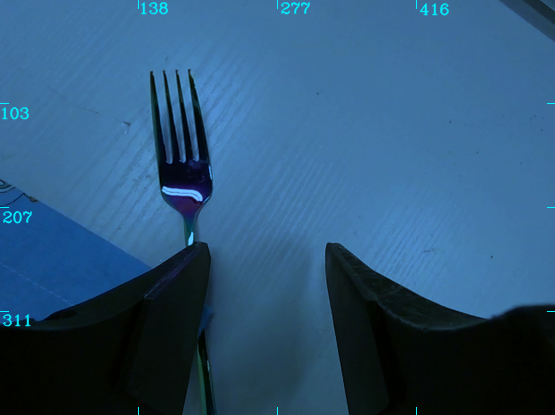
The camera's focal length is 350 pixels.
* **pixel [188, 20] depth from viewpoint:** 16.9 cm
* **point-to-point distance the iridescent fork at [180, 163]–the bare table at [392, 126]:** 10.6 cm
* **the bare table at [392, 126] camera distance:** 17.7 cm
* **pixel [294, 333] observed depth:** 15.9 cm
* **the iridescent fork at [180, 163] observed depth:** 15.9 cm
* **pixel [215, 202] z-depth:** 16.0 cm
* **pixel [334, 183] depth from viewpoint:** 16.9 cm
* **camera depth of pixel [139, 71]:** 16.3 cm
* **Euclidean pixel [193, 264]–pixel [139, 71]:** 9.9 cm
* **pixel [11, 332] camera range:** 4.2 cm
